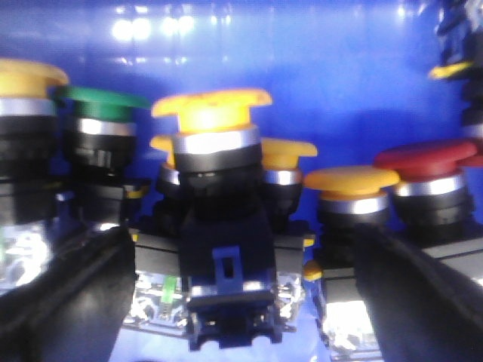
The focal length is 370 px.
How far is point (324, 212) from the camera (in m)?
0.154
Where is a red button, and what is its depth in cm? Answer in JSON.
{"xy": [423, 161], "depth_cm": 14.1}
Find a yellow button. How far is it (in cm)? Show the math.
Location: (222, 109)
Endpoints: (210, 92), (214, 131)
Apparent span = √((214 − 210)² + (131 − 92)²) = 39 px
Actual span ≈ 1.2 cm
Distance from the camera = focal length × actual span / apparent span = 370 × 1.2 / 39 = 11.4 cm
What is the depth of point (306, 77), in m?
0.174
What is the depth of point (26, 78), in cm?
11.9
